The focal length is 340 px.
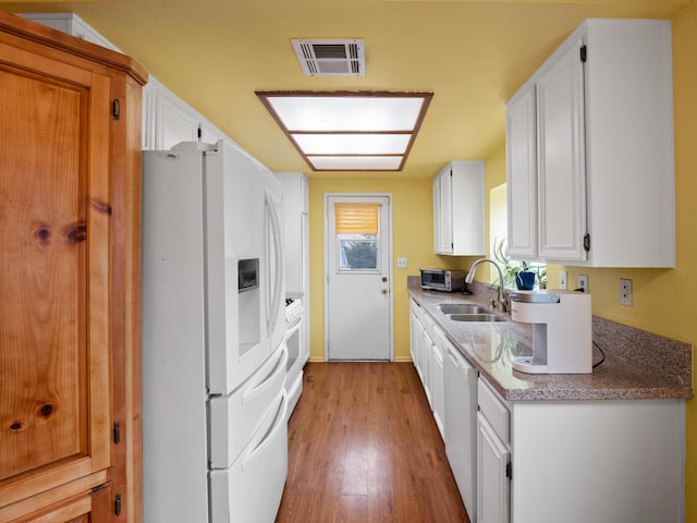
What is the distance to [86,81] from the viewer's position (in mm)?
976

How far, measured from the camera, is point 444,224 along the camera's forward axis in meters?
3.62

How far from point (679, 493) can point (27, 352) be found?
2.11m

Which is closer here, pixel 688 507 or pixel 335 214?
pixel 688 507

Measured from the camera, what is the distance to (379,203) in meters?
4.33

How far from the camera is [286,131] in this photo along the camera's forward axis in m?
2.46

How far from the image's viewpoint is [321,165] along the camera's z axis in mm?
3453

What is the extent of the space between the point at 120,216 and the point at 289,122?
1.52 metres

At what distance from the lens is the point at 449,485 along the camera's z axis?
2.02m

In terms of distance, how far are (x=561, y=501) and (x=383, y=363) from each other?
3117mm

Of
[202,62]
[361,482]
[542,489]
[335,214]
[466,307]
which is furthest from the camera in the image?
[335,214]

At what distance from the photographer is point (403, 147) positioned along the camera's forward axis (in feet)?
9.34

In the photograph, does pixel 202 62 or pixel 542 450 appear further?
pixel 202 62

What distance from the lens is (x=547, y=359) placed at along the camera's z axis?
4.41ft

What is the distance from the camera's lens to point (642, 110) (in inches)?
50.4

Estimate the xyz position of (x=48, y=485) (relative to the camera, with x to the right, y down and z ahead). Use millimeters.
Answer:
(-804, 600, 917)

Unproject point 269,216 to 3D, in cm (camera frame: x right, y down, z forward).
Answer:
(-37, -21, 159)

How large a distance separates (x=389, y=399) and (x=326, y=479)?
1223 millimetres

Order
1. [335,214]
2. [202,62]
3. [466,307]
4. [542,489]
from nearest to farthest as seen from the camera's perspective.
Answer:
[542,489]
[202,62]
[466,307]
[335,214]

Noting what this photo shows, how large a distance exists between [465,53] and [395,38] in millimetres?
342

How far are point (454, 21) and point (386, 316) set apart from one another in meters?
3.43

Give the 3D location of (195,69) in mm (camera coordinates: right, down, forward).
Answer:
(-731, -919, 1635)

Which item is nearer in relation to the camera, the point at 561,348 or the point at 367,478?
the point at 561,348
